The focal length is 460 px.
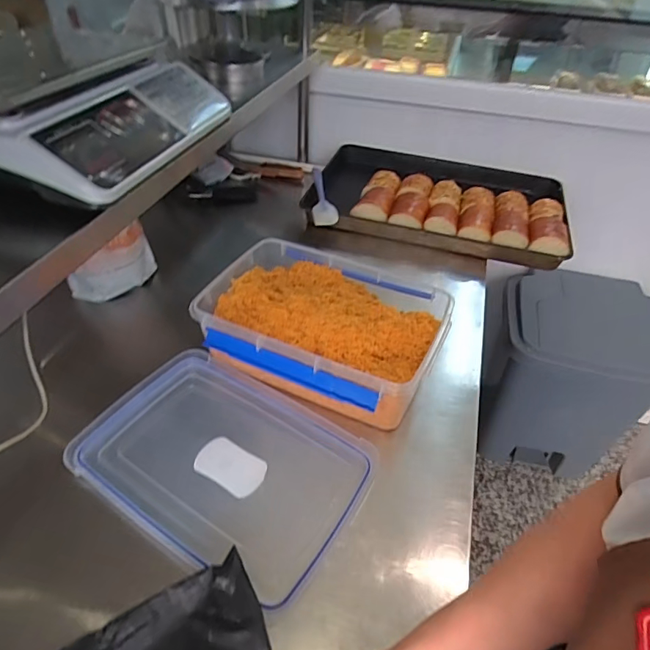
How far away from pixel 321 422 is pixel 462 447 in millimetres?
206

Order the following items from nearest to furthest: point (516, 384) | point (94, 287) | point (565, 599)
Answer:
point (565, 599) < point (94, 287) < point (516, 384)

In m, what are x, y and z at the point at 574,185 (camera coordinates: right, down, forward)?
(0.656, -0.366, 1.213)

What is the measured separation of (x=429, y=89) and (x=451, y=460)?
997 millimetres

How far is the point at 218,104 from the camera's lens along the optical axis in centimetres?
71.2

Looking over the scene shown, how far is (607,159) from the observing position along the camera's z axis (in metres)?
1.152

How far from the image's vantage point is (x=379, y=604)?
511mm

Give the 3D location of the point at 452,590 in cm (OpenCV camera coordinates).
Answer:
(14.5, 30.3, 52.6)

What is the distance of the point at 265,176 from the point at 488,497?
1.211 meters

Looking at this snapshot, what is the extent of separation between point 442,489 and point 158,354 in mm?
688

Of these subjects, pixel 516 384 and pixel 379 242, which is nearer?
pixel 379 242

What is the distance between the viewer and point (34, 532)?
93.6cm

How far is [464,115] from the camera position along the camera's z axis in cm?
122.7

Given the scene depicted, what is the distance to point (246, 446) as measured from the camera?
656mm

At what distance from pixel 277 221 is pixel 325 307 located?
0.724m

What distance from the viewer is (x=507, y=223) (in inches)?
39.37

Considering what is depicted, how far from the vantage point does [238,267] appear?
31.74 inches

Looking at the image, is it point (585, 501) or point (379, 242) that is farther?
point (379, 242)

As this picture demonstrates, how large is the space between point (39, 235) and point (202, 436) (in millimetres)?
333

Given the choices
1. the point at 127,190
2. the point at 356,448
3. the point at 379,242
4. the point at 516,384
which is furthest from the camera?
the point at 516,384

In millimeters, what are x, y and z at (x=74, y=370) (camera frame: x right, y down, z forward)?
(-520, 94, 956)

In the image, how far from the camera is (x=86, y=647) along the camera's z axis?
0.442 m

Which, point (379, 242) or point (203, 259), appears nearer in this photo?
point (379, 242)
